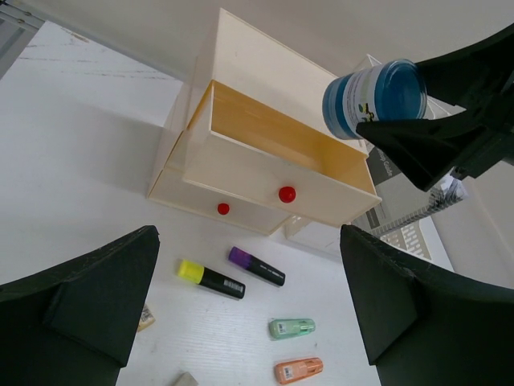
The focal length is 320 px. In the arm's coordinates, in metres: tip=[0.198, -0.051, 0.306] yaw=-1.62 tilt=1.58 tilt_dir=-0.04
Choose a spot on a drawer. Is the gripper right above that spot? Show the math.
Drawer: pixel (249, 150)
Where the gripper would land: (115, 359)
Offset right in the picture ≈ 0.035 m
Offset up in the picture ≈ 0.139 m
Picture right, in the arm's axes = (cos(yaw), sin(yaw)) = (cos(-1.62), sin(-1.62)) = (-0.049, -0.999)
Picture up, in the arm's axes = (-sin(yaw), cos(yaw)) = (0.999, -0.049)
Move = offset right * picture right + offset up * picture up = 0.035 * (-0.049, -0.999) + 0.139 * (0.999, -0.049) = (0.137, -0.042) m
New position = tip + move = (0.198, -0.051) + (0.137, -0.042) = (0.335, -0.093) m
Distance to move = sqrt(0.137^2 + (-0.042)^2) = 0.143 m
Lined up (within 0.02 m)? 0.143 >= 0.02, so no
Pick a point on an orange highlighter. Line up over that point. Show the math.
Orange highlighter: pixel (291, 371)
Where the gripper would land: (115, 359)
Offset right in the picture ≈ 0.236 m
Offset up in the picture ≈ 0.008 m (measured in the arm's xy plane; from this camera angle, the point appears below the landing spot)
Picture right, in the arm's axes = (cos(yaw), sin(yaw)) = (cos(-1.62), sin(-1.62)) = (-0.049, -0.999)
Picture up, in the arm's axes = (-sin(yaw), cos(yaw)) = (0.999, -0.049)
Move = offset right * picture right + offset up * picture up = 0.236 * (-0.049, -0.999) + 0.008 * (0.999, -0.049) = (-0.004, -0.236) m
New position = tip + move = (0.198, -0.051) + (-0.004, -0.236) = (0.194, -0.287) m
Distance to move = sqrt((-0.004)^2 + (-0.236)^2) = 0.236 m
Lined up already (within 0.02 m)? 0.236 >= 0.02, so no
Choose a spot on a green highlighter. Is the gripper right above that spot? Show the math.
Green highlighter: pixel (283, 329)
Where the gripper would land: (115, 359)
Offset right in the picture ≈ 0.222 m
Offset up in the picture ≈ 0.064 m
Picture right, in the arm's axes = (cos(yaw), sin(yaw)) = (cos(-1.62), sin(-1.62)) = (-0.049, -0.999)
Picture up, in the arm's axes = (-sin(yaw), cos(yaw)) = (0.999, -0.049)
Move = offset right * picture right + offset up * picture up = 0.222 * (-0.049, -0.999) + 0.064 * (0.999, -0.049) = (0.053, -0.225) m
New position = tip + move = (0.198, -0.051) + (0.053, -0.225) = (0.251, -0.276) m
Distance to move = sqrt(0.053^2 + (-0.225)^2) = 0.231 m
Lined up (within 0.02 m)? 0.231 >= 0.02, so no
